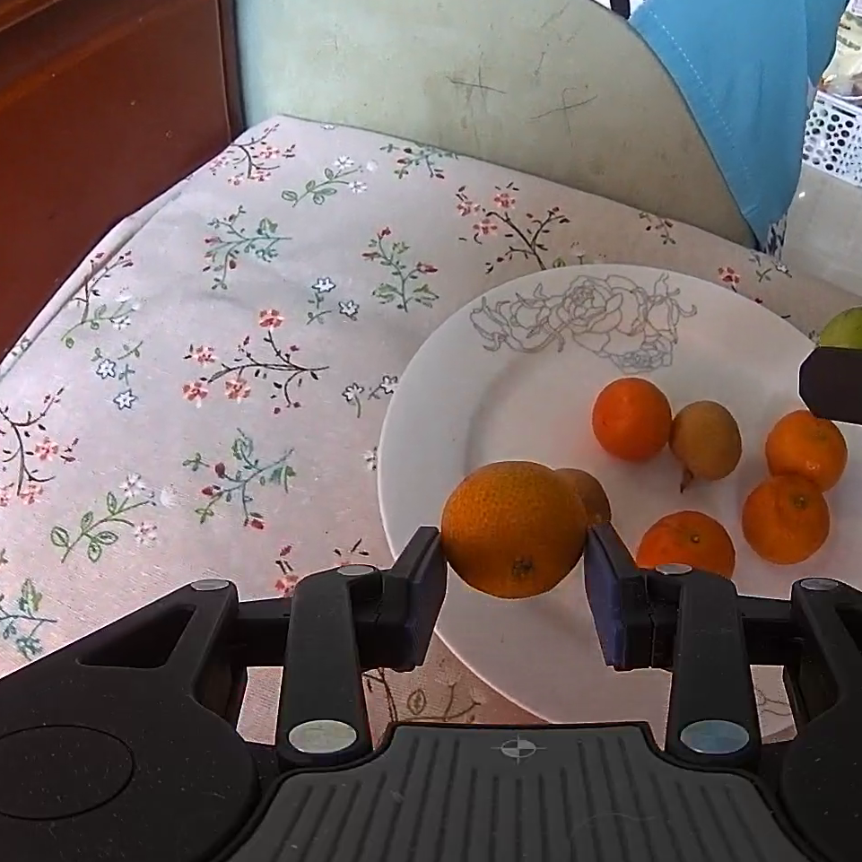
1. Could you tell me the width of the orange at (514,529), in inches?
roughly 1.2 in
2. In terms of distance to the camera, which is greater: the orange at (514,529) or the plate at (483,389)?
the plate
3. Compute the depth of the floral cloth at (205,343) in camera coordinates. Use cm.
roughly 26.1 cm
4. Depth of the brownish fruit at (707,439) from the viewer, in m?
roughly 0.232 m
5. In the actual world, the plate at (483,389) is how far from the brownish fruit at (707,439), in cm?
roughly 8.6 cm
